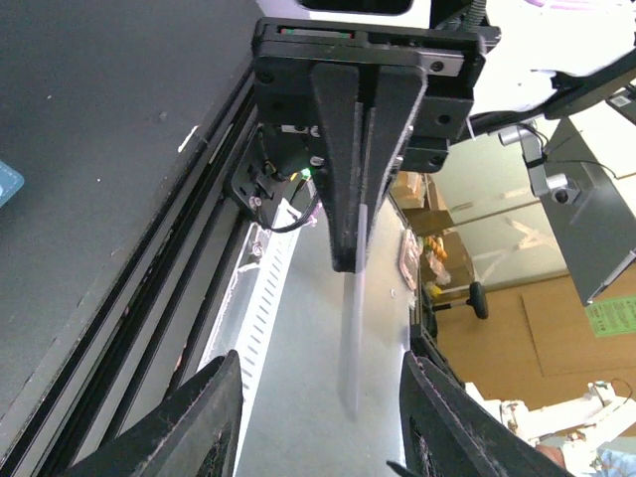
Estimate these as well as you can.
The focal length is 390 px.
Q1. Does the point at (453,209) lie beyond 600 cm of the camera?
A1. No

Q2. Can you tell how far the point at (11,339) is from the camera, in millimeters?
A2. 204 mm

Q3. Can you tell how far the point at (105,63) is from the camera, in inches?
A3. 12.0 in

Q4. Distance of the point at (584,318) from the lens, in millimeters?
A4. 3328 mm

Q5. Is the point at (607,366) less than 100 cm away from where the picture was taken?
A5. No

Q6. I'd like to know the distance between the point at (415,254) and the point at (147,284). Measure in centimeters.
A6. 73.2 cm

